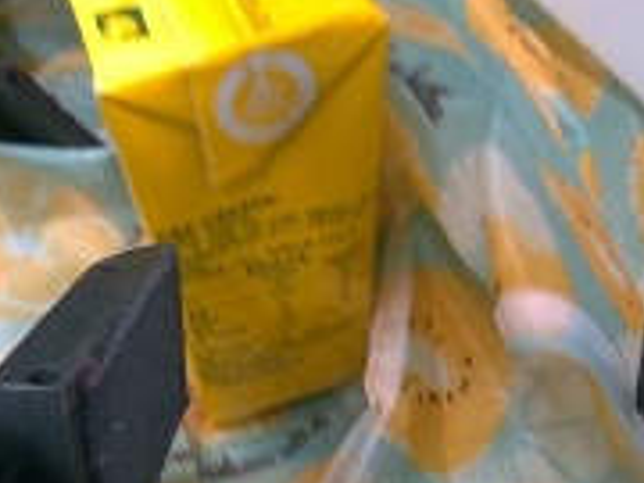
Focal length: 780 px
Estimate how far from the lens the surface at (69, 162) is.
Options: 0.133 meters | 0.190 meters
0.190 meters
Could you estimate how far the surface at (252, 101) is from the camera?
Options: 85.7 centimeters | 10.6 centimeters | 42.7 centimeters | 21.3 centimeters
10.6 centimeters
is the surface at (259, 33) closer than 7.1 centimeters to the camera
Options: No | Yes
No
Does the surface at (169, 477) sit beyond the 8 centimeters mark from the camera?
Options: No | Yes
Yes
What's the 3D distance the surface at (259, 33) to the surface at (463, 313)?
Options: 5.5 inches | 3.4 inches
3.4 inches
